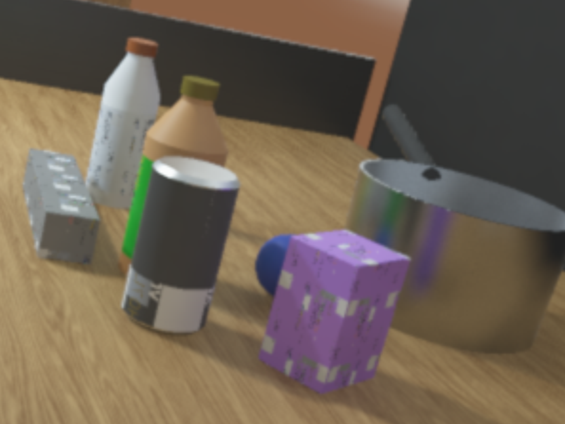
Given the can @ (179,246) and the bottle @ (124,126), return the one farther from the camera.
The bottle
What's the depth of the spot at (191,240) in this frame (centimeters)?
74.7 cm
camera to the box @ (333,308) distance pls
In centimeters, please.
72.6 cm
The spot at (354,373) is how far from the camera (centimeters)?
76.5 cm
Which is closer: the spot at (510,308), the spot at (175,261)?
The spot at (175,261)
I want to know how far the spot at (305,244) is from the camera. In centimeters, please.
73.8 cm
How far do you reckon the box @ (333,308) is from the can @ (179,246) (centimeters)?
11.9 cm
